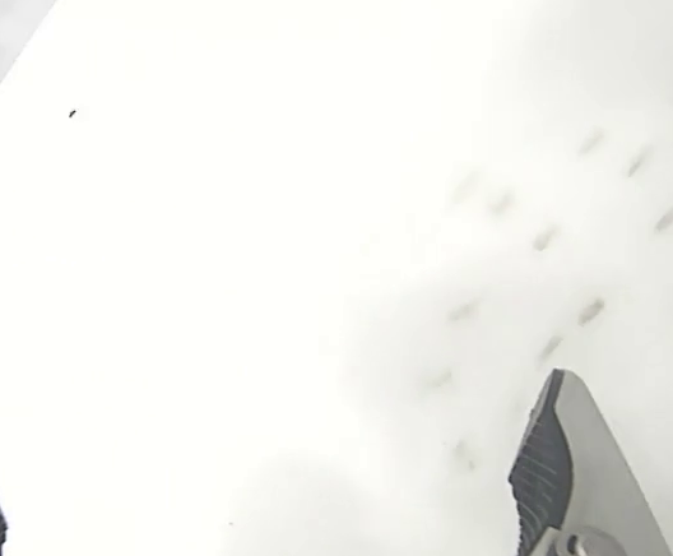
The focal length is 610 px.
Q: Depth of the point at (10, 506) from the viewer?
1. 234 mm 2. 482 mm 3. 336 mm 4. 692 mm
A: 1.
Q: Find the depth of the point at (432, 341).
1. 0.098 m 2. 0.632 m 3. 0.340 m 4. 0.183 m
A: 4.
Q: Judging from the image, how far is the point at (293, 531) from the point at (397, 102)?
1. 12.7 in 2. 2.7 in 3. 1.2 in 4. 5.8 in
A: 4.
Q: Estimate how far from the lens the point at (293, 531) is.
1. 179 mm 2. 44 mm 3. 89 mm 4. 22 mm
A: 1.
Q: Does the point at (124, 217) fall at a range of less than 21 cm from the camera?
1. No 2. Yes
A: 1.
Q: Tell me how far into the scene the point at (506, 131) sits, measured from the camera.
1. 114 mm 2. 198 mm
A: 2.
